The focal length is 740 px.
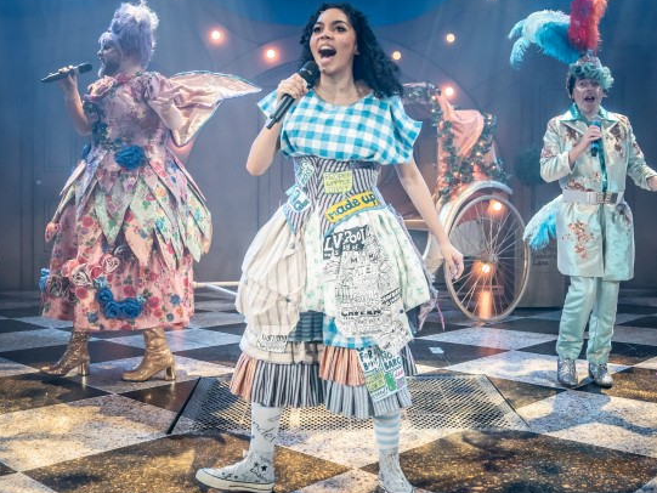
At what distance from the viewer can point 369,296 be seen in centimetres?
169

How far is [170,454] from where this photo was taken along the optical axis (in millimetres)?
2023

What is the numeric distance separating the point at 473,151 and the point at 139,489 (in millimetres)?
3583

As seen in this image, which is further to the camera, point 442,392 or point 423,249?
point 423,249

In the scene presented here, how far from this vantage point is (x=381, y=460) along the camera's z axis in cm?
172

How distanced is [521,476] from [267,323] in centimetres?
76

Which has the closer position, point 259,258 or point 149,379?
point 259,258

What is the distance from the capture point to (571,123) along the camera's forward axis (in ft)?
9.75

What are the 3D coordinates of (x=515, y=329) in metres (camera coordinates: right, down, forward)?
(1.12, 0.50, 4.40)

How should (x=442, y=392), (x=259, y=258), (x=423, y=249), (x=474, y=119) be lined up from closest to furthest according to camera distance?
(x=259, y=258), (x=442, y=392), (x=474, y=119), (x=423, y=249)

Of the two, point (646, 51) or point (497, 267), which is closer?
point (497, 267)

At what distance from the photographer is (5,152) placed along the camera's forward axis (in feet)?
21.0

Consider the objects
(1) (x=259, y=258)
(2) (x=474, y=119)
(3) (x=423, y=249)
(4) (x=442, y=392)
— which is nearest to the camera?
(1) (x=259, y=258)

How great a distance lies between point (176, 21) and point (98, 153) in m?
3.66

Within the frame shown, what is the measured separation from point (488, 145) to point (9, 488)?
12.6 feet

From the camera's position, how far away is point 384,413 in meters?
1.68

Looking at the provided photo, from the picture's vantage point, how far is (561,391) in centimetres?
280

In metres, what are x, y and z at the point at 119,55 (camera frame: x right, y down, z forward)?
(-0.84, -0.77, 2.95)

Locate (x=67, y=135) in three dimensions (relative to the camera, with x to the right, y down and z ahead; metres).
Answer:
(-2.31, -0.98, 6.51)

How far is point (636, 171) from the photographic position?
302 cm

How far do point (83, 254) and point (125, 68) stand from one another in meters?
0.77

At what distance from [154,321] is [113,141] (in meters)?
0.73

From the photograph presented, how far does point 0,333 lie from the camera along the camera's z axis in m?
4.08
